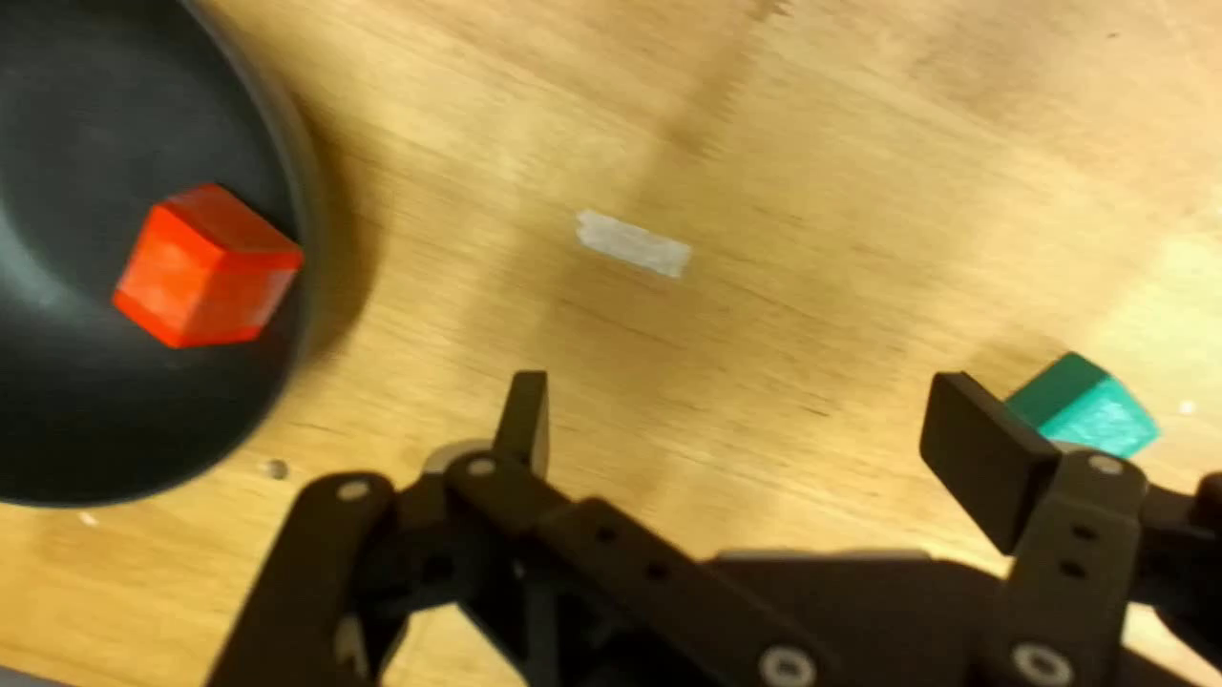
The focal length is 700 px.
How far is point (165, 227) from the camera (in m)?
0.21
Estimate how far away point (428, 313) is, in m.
0.26
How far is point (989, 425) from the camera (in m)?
0.13
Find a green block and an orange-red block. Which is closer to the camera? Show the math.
Green block: pixel (1075, 404), depth: about 25.1 cm
Orange-red block: pixel (214, 263), depth: about 21.0 cm
Compare the depths: 21.0 < 25.1
Answer: orange-red block
